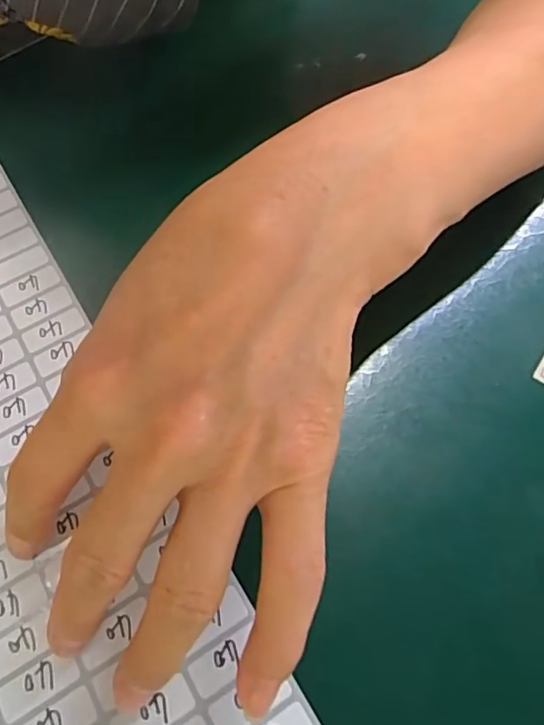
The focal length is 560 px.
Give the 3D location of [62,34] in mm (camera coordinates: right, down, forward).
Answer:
(-97, -152, 230)

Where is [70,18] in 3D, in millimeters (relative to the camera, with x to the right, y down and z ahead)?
(-88, -151, 217)

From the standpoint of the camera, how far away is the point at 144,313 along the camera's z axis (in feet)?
0.445

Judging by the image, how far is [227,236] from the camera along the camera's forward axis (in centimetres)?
13.7

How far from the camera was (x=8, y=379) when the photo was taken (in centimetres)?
20.4

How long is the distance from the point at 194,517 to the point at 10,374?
0.109 metres

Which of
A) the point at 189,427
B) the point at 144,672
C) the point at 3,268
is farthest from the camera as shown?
the point at 3,268

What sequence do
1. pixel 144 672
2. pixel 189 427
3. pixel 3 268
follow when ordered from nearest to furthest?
1. pixel 189 427
2. pixel 144 672
3. pixel 3 268

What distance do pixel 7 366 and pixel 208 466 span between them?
113mm

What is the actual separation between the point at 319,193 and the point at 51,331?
0.129m

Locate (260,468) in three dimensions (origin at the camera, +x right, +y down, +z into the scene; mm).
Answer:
(-4, 25, 140)

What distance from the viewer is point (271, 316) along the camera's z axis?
0.452 ft

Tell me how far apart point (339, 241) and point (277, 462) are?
57mm

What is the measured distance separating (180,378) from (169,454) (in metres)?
0.018

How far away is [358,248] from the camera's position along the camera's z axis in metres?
0.144

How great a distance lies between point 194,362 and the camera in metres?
0.134

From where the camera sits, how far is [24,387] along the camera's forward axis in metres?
0.203

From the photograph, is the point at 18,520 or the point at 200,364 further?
the point at 18,520

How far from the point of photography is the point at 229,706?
0.175 m

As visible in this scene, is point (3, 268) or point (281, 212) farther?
point (3, 268)

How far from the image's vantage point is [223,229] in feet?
0.452
